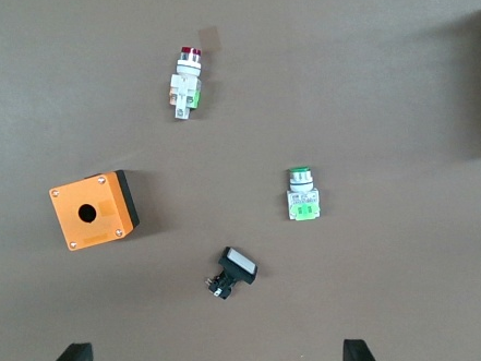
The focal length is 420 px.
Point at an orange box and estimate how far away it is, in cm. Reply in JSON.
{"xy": [95, 207], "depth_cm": 48.6}
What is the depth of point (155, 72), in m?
0.52
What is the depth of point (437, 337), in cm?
57.2
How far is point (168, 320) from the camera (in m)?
0.58
